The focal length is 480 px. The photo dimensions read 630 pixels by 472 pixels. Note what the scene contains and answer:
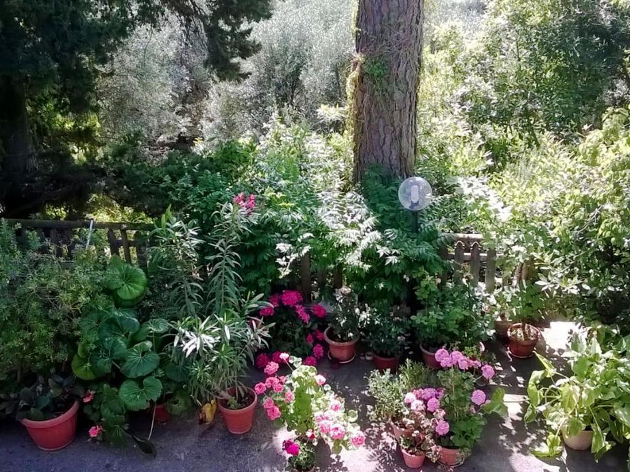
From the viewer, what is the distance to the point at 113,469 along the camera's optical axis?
2678 mm

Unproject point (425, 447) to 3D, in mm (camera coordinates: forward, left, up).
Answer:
(2558, -587, -1124)

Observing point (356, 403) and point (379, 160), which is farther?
point (379, 160)

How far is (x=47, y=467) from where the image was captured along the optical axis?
8.87ft

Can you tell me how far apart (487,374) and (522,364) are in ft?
2.80

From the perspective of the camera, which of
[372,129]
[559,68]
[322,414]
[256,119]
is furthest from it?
[256,119]

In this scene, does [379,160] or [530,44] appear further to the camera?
[530,44]

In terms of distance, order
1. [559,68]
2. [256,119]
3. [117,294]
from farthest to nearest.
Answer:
[256,119] > [559,68] > [117,294]

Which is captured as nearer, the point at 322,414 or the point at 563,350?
the point at 322,414

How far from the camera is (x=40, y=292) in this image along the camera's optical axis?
9.48 feet

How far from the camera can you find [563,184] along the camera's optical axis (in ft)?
10.0

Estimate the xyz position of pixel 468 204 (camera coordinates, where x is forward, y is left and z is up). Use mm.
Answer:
(3681, -1177, 244)

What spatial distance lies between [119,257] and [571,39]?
19.6ft

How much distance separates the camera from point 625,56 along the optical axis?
21.1 feet

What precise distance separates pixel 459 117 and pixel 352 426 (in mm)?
4833

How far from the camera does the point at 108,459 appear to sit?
2.75m

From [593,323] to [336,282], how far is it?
176 cm

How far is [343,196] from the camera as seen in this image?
3.99 meters

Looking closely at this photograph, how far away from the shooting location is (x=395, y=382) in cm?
286

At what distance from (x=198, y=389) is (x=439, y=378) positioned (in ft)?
4.64

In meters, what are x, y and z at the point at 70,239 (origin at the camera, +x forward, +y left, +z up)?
(4.14, 2.07, -0.03)

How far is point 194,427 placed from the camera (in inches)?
117

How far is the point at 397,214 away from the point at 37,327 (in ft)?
8.13
